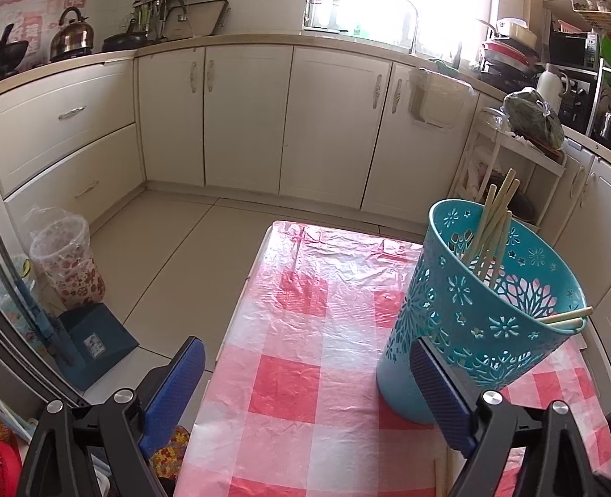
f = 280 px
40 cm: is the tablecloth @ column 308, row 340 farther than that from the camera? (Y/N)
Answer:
N
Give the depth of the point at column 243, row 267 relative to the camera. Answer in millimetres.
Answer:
954 mm or so.
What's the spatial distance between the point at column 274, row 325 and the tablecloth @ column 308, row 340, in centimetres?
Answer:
Around 3.6 cm.
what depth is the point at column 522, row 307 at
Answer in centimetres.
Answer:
Maybe 17.7 cm.
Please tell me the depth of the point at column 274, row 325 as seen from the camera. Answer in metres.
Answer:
Its depth is about 0.260 m.
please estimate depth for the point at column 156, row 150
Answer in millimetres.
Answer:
That's 1163 mm.
